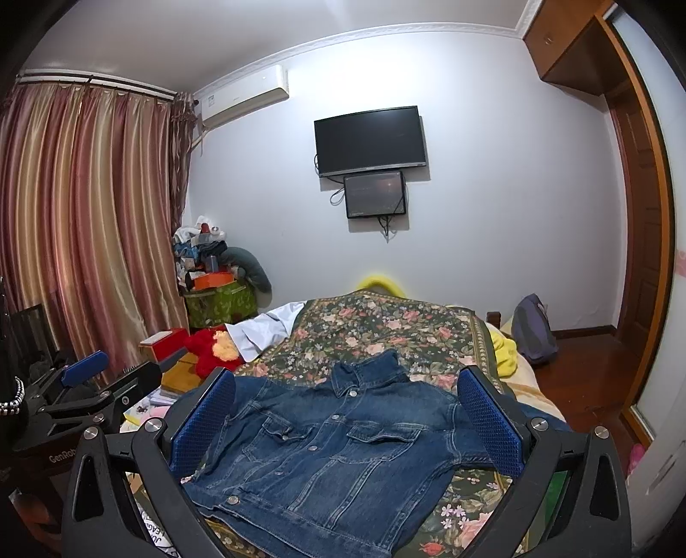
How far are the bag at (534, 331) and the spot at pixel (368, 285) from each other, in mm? 1210
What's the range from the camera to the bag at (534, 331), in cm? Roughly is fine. 139
